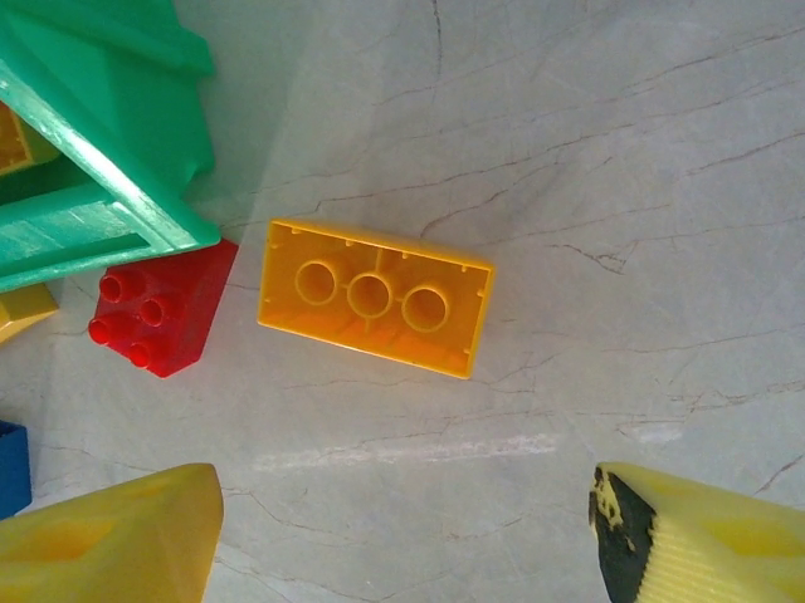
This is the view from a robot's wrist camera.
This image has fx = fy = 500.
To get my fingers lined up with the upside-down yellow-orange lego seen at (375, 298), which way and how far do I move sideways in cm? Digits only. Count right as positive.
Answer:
-0.8
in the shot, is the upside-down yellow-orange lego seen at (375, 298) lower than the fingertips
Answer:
no
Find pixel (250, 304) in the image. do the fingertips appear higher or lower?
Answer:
lower
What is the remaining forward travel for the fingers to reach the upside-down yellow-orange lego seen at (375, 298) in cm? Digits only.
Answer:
5.7
